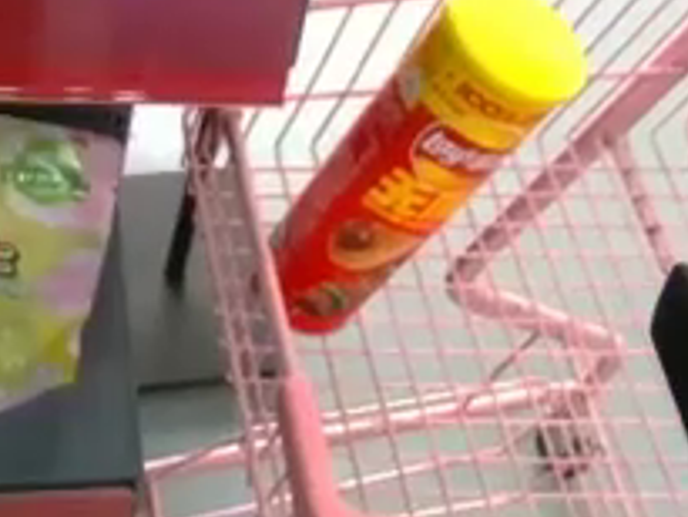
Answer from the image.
* **farther target (the spot at 139,253, the yellow lid at 508,48):** the spot at 139,253
* **Euclidean distance the yellow lid at 508,48 to the spot at 8,48:** 254 millimetres
* **the spot at 159,11 depth from viewpoint:** 306 millimetres
* **range to the spot at 8,48:** 298 millimetres
* **the spot at 8,146 observed depth:** 537 millimetres
* **the spot at 454,68 depth from viewpoint:** 495 millimetres
